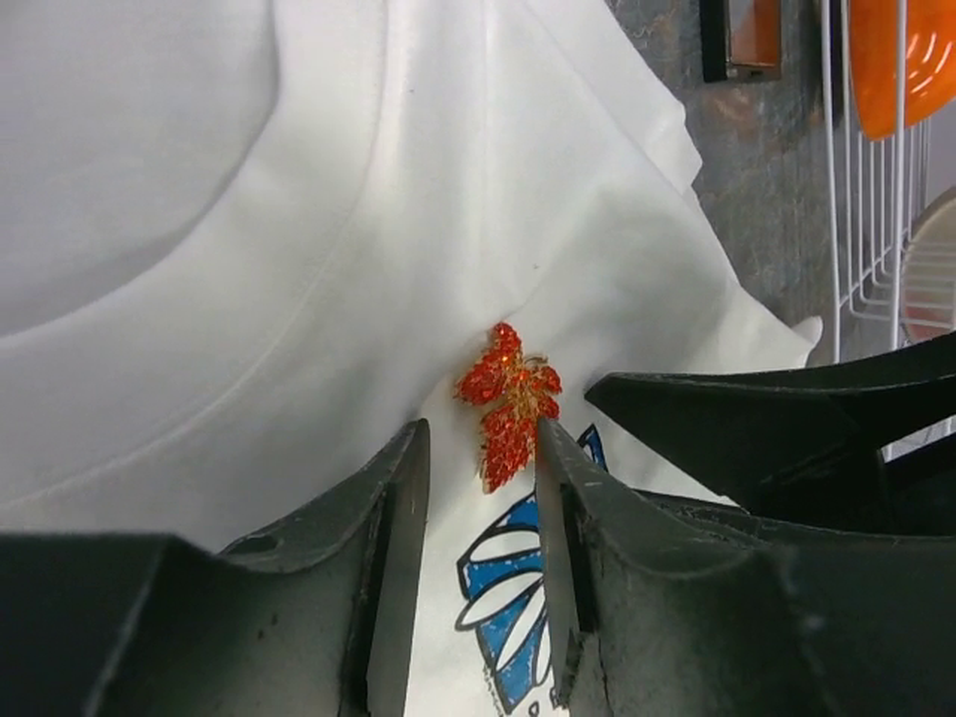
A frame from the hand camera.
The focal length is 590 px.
Can you tell me if the brooch at [510, 381] is right or left of the orange bowl at [874, 105] in this shot?
Answer:
left
The orange bowl at [874, 105] stays put; to reach it, must the brooch at [510, 381] move farther from the camera or closer to it?
Answer:
farther
If the robot picked up the orange bowl at [874, 105], which way would it have to carry it in the image to reach the brooch at [510, 381], down or up?
Answer:
down
